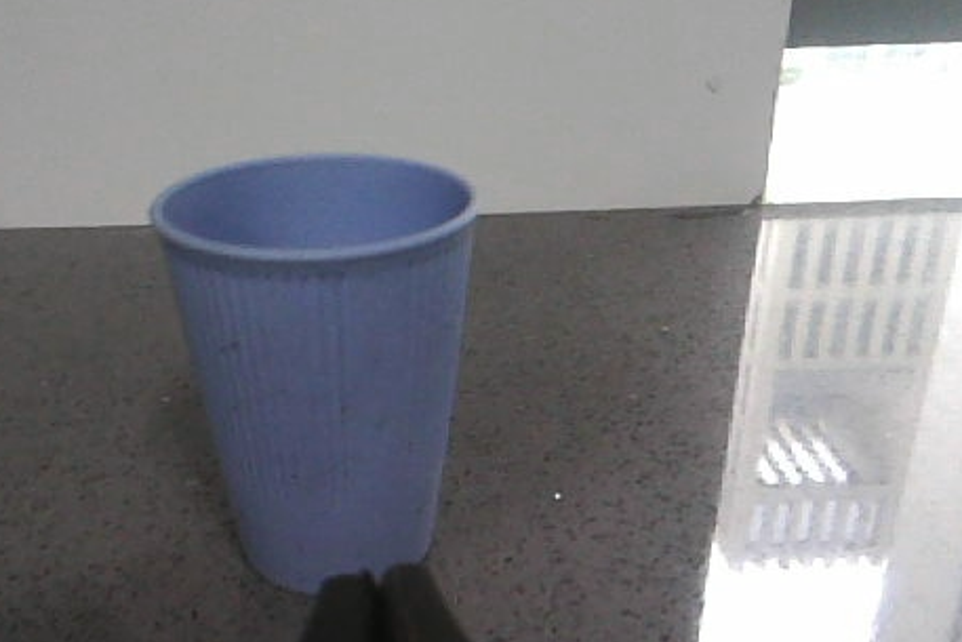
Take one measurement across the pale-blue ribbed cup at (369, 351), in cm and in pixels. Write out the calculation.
Real span: about 6.8 cm
Edges: (202, 398), (462, 326)
Span in pixels = sqrt((462 - 202)^2 + (398 - 326)^2) = 270 px
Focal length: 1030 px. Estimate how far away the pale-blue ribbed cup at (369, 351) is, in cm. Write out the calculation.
Distance = focal length * real span / span in pixels = 1030 * 6.8 / 270 = 25.9 cm
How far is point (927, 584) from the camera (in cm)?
28.4
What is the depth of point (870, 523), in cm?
31.0
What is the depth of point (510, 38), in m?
0.512
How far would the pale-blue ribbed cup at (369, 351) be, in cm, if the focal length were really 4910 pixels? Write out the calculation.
Distance = focal length * real span / span in pixels = 4910 * 6.8 / 270 = 123.7 cm
